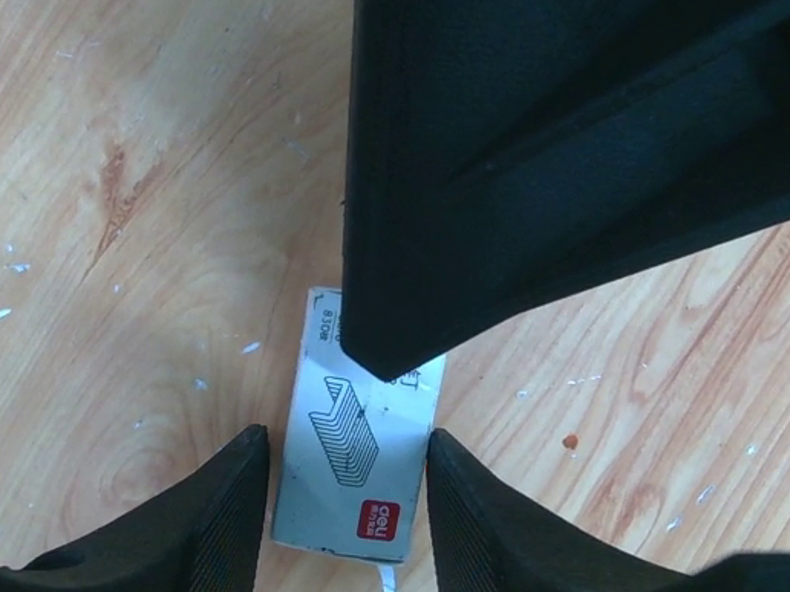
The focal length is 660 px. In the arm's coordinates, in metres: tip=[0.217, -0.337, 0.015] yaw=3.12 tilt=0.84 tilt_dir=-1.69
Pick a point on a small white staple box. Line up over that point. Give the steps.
Small white staple box: pixel (362, 418)
Going straight down, the gripper lands at: (345, 439)
Error right in the picture ≈ 0.002 m
Error up in the picture ≈ 0.006 m
Picture right, in the arm's axes = (cos(yaw), sin(yaw)) = (cos(3.12), sin(3.12)) = (-1.000, 0.022)
Picture up, in the arm's axes = (-sin(yaw), cos(yaw)) = (-0.022, -1.000)
Move = error right × picture right + error up × picture up = 0.002 × (-1.000, 0.022) + 0.006 × (-0.022, -1.000) = (-0.002, -0.006) m
Goal = tip + move = (0.217, -0.337) + (-0.002, -0.006) = (0.215, -0.343) m
Length of the move = √((-0.002)² + (-0.006)²) = 0.006 m
Lined up before moving (within 0.02 m)? 0.006 < 0.02, so yes
